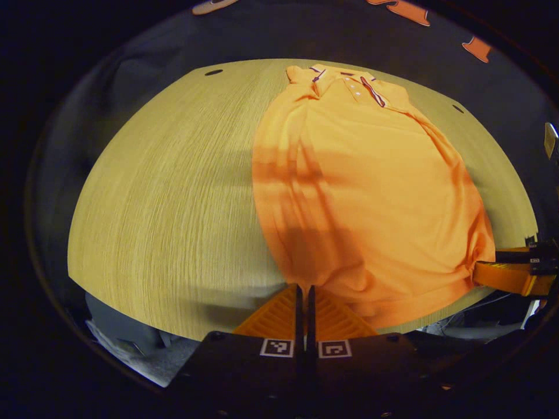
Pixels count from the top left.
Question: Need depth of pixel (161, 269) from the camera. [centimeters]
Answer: 15.2 cm, roughly.

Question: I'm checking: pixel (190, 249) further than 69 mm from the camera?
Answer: yes

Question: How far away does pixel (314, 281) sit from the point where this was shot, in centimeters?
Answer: Roughly 14.2 cm.

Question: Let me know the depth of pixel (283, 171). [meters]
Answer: 0.193 m from the camera.

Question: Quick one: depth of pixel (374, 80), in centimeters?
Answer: 33.5 cm or so.

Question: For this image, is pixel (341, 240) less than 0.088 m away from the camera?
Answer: no

